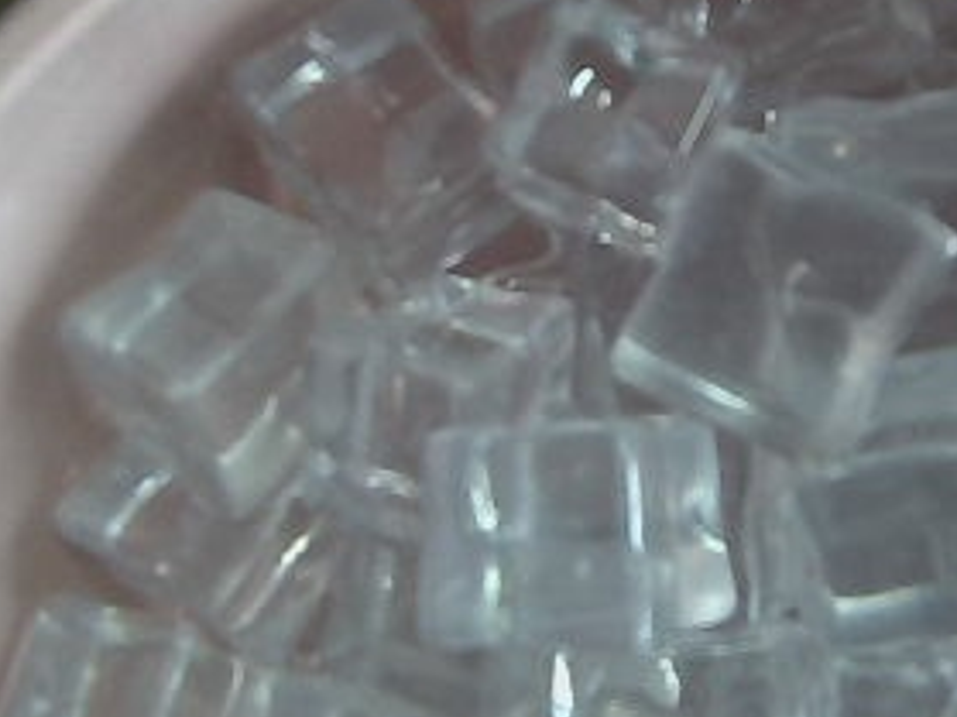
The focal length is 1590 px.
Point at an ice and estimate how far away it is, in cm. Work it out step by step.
Position in the image: (794, 276)
Opposite edges: (727, 426), (837, 179)
Size in pixels = √((837 - 727)² + (426 - 179)²) = 270 px
Real size ≈ 2.6 cm
Distance = focal length · real size / size in pixels = 1590 · 2.6 / 270 = 15.3 cm
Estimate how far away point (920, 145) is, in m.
0.15
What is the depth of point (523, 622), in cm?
14.5
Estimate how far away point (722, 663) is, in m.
0.16
